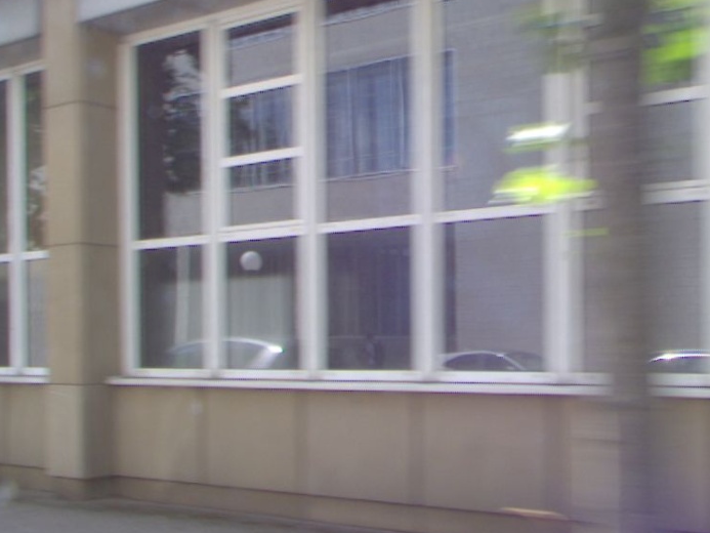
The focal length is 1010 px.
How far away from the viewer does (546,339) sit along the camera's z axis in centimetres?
838

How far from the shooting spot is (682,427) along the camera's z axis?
9.29 feet

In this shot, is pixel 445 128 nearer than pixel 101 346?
Yes

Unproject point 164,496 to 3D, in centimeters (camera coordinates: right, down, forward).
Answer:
(-169, 201, 935)

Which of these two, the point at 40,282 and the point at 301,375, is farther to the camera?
the point at 40,282

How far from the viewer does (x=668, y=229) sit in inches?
110

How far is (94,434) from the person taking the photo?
9597 millimetres

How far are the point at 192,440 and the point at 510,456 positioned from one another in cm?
333

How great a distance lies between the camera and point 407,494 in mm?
7465

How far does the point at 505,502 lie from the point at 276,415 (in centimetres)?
231

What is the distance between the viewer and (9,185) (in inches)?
481

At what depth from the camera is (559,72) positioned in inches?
129

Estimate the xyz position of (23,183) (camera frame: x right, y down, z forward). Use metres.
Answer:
(-3.38, -0.80, 11.19)

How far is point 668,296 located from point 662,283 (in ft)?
0.15

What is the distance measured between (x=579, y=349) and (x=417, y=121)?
3260 millimetres

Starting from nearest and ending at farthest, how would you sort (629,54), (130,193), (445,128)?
(629,54), (445,128), (130,193)

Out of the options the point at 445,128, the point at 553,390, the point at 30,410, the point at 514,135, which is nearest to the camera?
the point at 553,390

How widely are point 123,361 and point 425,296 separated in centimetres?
357

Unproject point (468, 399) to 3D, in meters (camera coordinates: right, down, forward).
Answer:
(0.83, 0.92, 7.15)

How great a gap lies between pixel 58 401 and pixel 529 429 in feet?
16.1

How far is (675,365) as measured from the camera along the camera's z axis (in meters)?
2.78

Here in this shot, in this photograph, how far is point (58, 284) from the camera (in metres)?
9.85
